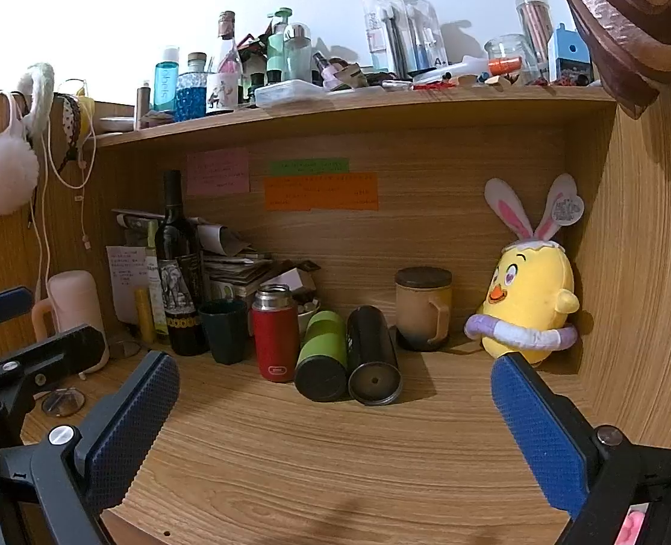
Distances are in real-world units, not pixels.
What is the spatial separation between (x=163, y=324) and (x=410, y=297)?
41.7 centimetres

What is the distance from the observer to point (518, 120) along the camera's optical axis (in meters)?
0.46

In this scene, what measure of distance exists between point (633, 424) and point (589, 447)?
1.023ft

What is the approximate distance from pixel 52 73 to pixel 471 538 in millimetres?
738

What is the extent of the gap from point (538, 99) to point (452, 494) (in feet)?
1.31

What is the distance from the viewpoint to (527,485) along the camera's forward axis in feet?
0.89

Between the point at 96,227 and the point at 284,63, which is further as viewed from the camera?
the point at 96,227

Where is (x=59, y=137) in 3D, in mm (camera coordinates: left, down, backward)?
(447, -210, -449)

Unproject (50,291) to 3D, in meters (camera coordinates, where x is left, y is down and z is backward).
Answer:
(0.421, 0.035, -0.433)

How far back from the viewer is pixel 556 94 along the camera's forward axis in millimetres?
307

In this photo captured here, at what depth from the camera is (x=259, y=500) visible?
28.5 centimetres

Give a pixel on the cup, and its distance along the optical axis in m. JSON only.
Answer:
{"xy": [224, 329], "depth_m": 0.523}

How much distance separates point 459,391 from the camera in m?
0.45

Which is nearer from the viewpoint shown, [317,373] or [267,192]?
[317,373]

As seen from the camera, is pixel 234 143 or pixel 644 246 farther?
pixel 234 143

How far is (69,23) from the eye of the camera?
72.5 centimetres

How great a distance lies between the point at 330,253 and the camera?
0.66 metres

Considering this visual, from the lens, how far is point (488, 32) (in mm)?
498
